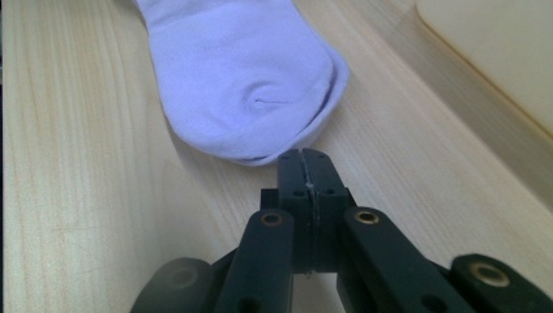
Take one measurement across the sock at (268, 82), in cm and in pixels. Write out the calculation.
Physical size ≈ 8.7 cm
Edges: (158, 82), (344, 82)
Size in the image = 344 − 158 = 186 px
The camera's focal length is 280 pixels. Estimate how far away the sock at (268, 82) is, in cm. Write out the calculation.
Distance from the camera = focal length × physical size ÷ size in the image = 280 × 8.7 ÷ 186 = 13.1 cm
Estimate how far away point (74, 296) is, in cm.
10.4
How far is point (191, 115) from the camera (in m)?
0.116
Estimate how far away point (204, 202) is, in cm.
11.9
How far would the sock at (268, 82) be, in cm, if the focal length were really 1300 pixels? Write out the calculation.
Distance from the camera = focal length × physical size ÷ size in the image = 1300 × 8.7 ÷ 186 = 60.8 cm
